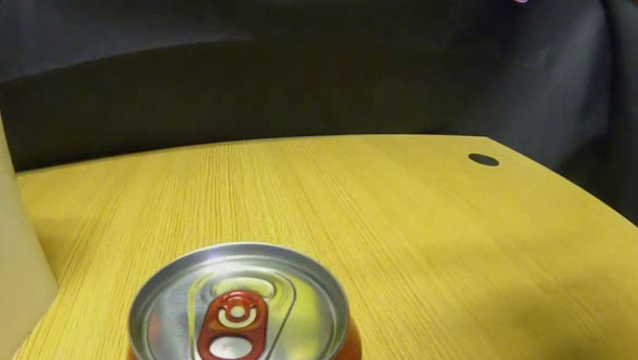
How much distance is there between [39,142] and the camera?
395 mm

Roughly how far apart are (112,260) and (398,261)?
0.756 feet

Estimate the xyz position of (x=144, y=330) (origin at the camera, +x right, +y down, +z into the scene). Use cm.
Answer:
(-4.4, 4.2, 7.2)

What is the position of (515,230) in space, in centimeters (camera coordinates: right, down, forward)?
(21.1, 4.9, 32.3)

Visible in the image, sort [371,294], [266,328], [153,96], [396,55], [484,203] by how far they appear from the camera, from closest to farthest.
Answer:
1. [266,328]
2. [371,294]
3. [484,203]
4. [153,96]
5. [396,55]

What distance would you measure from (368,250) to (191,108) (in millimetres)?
344

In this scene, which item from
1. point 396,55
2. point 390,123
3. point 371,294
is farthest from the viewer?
point 390,123

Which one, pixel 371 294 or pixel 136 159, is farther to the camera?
pixel 136 159

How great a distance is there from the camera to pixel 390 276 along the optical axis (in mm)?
239

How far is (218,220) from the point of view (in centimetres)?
30.3

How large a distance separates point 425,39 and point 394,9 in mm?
76

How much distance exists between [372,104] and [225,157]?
25.8cm

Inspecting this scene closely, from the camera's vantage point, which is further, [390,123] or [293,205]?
[390,123]

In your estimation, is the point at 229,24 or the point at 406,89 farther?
the point at 406,89

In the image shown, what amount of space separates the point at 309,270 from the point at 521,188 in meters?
0.463

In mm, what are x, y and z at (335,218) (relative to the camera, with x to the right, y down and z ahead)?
(15, 40, 314)

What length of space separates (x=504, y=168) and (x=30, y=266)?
61.7 cm

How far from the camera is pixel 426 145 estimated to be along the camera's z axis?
1.829 ft

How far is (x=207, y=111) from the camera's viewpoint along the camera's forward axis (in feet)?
1.560

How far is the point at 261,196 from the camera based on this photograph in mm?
351

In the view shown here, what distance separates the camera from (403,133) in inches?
23.27

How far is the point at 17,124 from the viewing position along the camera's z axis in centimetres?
36.1

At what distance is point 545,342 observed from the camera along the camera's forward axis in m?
0.177
